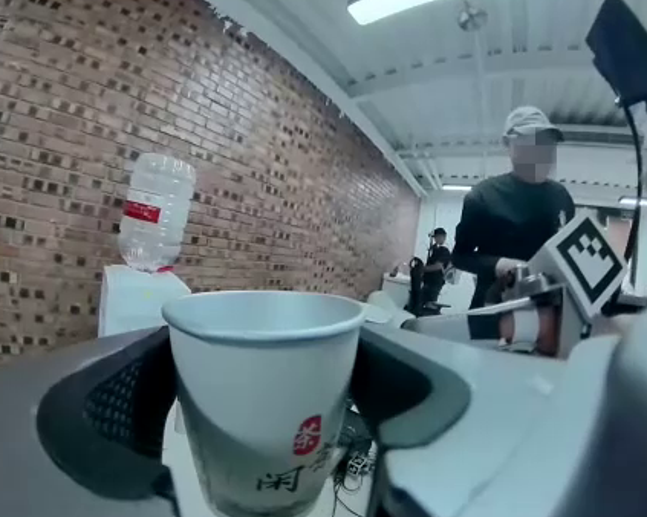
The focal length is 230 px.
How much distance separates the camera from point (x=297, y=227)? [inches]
71.0 inches
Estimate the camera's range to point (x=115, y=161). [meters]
0.698 meters
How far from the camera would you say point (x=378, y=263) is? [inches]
133.1 inches
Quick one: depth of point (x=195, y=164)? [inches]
40.4 inches
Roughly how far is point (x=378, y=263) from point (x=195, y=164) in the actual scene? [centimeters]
282.9 centimeters
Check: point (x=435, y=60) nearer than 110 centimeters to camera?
No
